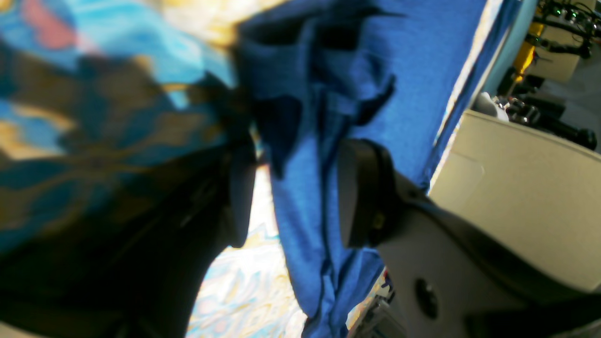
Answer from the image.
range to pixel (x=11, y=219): 6cm
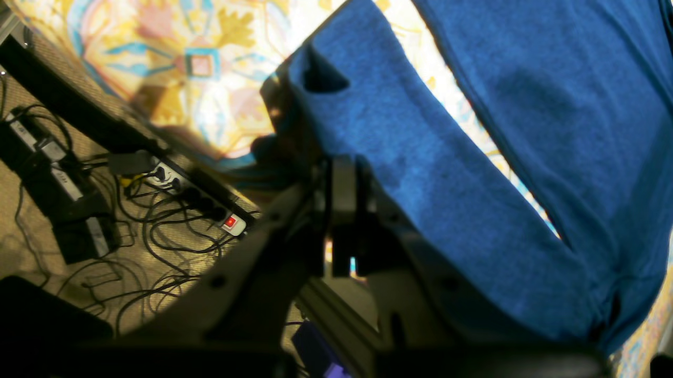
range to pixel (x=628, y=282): 32cm
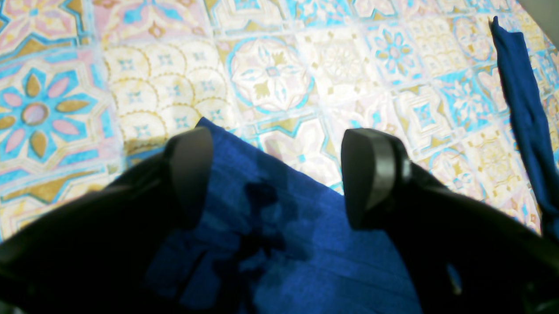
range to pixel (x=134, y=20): 21cm
